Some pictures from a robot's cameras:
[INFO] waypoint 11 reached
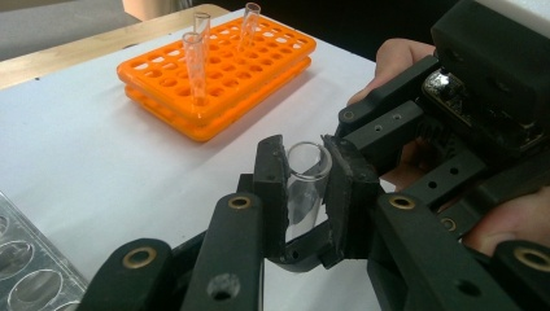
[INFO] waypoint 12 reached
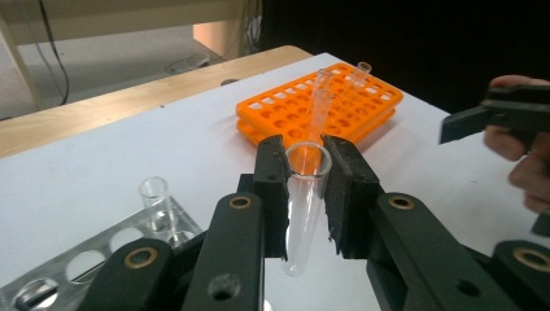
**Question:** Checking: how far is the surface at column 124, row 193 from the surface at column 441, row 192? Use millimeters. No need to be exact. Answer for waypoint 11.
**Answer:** From the surface at column 124, row 193 to the surface at column 441, row 192 it is 242mm.

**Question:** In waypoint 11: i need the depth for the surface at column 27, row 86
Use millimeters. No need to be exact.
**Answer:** The depth at the surface at column 27, row 86 is 324mm.

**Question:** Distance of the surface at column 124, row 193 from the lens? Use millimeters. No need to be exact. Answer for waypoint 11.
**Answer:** The distance from the camera to the surface at column 124, row 193 comes out to 246mm.

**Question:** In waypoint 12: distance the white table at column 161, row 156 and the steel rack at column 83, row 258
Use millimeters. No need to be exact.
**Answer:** Between the white table at column 161, row 156 and the steel rack at column 83, row 258, the distance is 132mm.

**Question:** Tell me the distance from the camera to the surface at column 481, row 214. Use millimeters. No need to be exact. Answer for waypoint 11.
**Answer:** The surface at column 481, row 214 lies at roughly 101mm from the camera.

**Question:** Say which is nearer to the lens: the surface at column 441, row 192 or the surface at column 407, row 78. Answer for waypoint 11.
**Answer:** Out of the surface at column 441, row 192 and the surface at column 407, row 78, closest to the camera is the surface at column 441, row 192.

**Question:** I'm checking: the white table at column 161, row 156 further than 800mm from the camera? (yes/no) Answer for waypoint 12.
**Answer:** no

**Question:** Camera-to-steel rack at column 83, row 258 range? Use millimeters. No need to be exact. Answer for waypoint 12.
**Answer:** Looking through the camera, the steel rack at column 83, row 258 is about 229mm away.

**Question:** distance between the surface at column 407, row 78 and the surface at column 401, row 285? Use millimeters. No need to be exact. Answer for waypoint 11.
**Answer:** Straight-line distance, the surface at column 407, row 78 to the surface at column 401, row 285: 97mm.

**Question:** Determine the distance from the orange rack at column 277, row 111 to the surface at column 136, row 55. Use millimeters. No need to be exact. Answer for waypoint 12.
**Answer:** distance from the orange rack at column 277, row 111 to the surface at column 136, row 55 is roughly 1876mm

